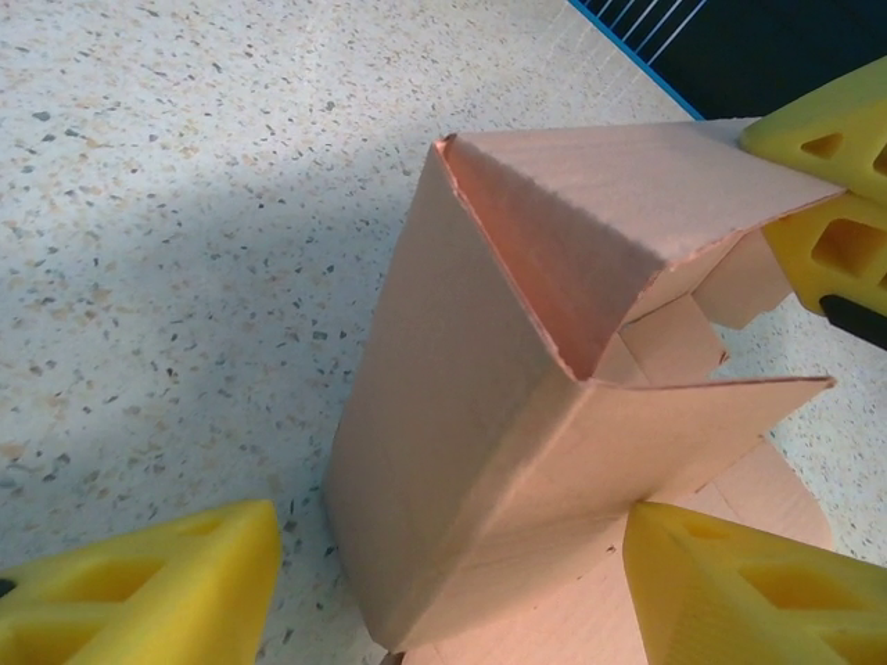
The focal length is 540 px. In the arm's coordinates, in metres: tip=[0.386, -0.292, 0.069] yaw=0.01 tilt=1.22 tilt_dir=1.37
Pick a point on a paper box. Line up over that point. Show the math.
Paper box: pixel (471, 417)
Where the gripper would land: (450, 529)
Error right in the picture ≈ -0.013 m (as if seen from straight overhead; perspective puts the point's pixel right of the landing spot)
Error up in the picture ≈ 0.005 m
Picture right, in the arm's axes = (cos(yaw), sin(yaw)) = (cos(0.01), sin(0.01)) = (1.000, 0.010)
Picture up, in the arm's axes = (-sin(yaw), cos(yaw)) = (-0.010, 1.000)
Move = error right · picture right + error up · picture up = -0.013 · (1.000, 0.010) + 0.005 · (-0.010, 1.000) = (-0.013, 0.005) m
Target = tip + move = (0.386, -0.292) + (-0.013, 0.005) = (0.373, -0.287) m
Distance to move = √((-0.013)² + 0.005²) = 0.014 m
Lined up to begin with (within 0.02 m)? 0.014 < 0.02, so yes
